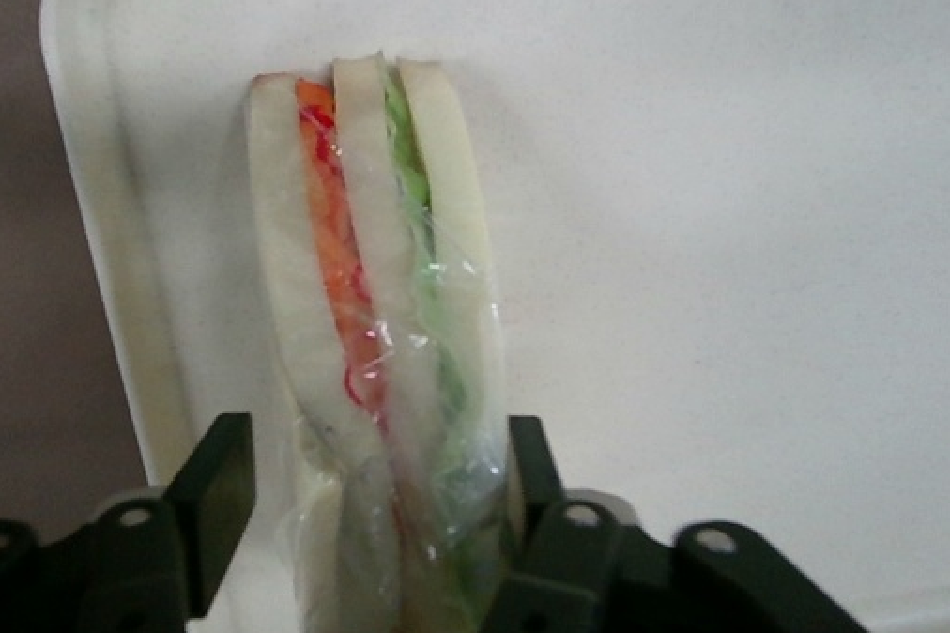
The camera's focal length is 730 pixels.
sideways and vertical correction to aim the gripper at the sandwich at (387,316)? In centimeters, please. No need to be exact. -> 0 cm to the right, then 4 cm up
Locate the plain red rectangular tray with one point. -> not in view
